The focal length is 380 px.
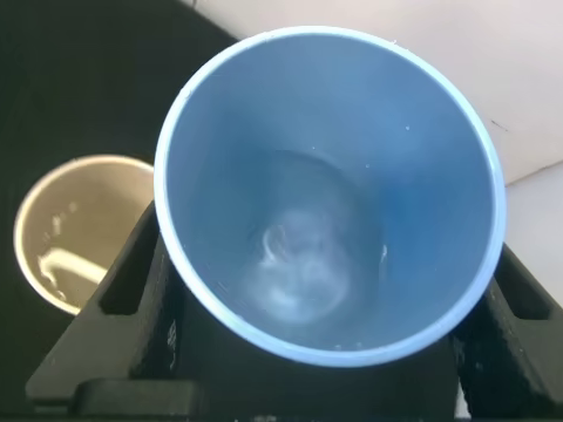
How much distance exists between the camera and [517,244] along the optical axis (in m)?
0.378

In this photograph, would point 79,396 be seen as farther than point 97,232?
No

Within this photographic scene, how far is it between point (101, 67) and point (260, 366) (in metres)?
0.272

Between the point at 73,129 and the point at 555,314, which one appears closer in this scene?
the point at 555,314

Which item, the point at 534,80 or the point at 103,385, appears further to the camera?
the point at 534,80

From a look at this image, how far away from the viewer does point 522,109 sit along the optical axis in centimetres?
35.8

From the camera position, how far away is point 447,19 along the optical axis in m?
0.326

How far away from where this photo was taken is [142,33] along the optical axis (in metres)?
0.342

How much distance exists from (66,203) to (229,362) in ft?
0.527

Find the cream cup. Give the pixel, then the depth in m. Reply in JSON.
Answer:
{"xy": [68, 235], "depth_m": 0.202}

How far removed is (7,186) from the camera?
25.5cm

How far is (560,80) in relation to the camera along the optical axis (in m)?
0.331

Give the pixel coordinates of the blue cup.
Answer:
(329, 192)

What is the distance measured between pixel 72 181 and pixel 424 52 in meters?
0.316

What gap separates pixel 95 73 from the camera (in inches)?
12.17

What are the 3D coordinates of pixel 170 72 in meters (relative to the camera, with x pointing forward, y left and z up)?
(0.341, 0.099, 0.124)

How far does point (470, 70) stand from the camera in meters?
0.349

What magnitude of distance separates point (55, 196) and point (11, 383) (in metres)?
0.126

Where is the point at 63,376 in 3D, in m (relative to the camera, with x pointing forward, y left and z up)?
(0.064, 0.037, -0.028)
